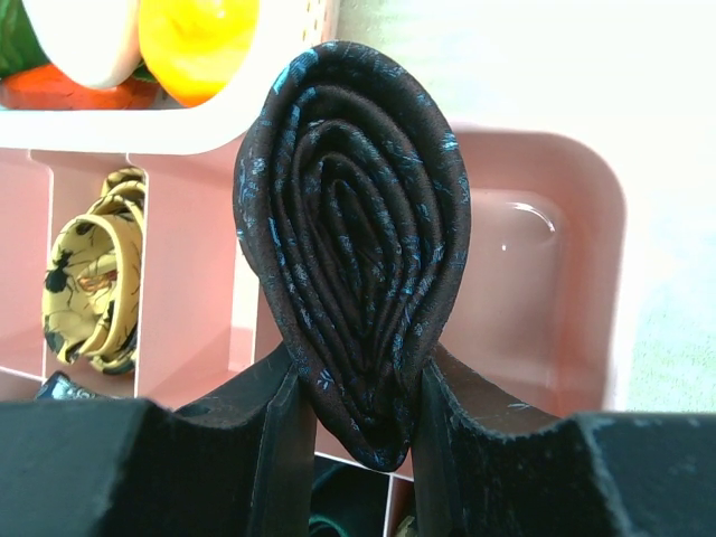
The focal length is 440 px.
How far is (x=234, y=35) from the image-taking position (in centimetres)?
17.9

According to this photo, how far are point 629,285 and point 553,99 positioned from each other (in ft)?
0.379

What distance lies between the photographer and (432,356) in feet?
0.347

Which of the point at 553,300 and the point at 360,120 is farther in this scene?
the point at 553,300

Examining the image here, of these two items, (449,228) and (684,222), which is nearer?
(449,228)

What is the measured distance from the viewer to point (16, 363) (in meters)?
0.223

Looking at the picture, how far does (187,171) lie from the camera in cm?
20.0

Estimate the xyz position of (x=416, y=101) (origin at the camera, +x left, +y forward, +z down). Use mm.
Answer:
(-11, 93, -37)

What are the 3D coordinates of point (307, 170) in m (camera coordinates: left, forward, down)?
(0.013, 0.097, -0.023)

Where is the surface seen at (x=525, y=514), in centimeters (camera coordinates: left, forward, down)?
(-1.1, 2.9, 1.6)

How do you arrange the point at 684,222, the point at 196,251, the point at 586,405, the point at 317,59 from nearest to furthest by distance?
1. the point at 317,59
2. the point at 586,405
3. the point at 684,222
4. the point at 196,251

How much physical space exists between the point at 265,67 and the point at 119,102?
0.146 metres

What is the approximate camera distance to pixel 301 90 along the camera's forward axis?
0.091 m

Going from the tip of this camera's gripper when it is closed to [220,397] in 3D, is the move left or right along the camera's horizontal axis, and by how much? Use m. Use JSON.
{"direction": "left", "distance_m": 0.025}

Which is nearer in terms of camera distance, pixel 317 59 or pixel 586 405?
pixel 317 59

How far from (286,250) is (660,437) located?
0.074 metres

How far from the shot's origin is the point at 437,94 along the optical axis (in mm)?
210

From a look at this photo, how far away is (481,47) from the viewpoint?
0.666 feet

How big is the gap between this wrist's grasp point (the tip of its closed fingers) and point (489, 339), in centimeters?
8.0

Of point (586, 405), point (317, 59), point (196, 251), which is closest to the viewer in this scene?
point (317, 59)

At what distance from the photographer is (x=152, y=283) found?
0.632ft

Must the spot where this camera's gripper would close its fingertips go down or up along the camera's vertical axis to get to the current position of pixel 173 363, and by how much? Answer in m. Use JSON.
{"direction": "down", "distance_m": 0.024}

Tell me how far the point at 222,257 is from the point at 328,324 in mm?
154

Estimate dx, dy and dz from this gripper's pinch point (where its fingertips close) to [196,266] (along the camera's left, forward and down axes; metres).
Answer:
(0.082, 0.066, -0.022)

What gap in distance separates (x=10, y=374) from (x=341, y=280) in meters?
0.234

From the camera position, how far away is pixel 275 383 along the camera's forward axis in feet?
0.290

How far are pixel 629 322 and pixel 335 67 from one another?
0.313 ft
